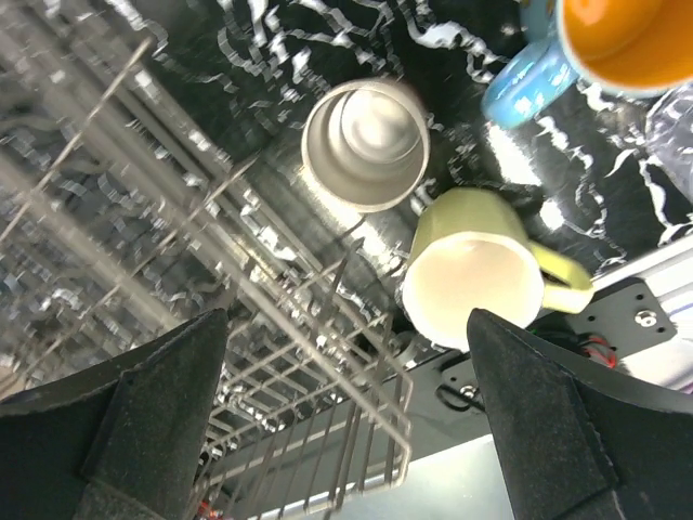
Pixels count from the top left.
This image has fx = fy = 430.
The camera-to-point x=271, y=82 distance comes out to 13.0 inches.
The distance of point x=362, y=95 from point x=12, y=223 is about 15.8 inches.
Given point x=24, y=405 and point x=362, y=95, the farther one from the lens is point x=362, y=95.
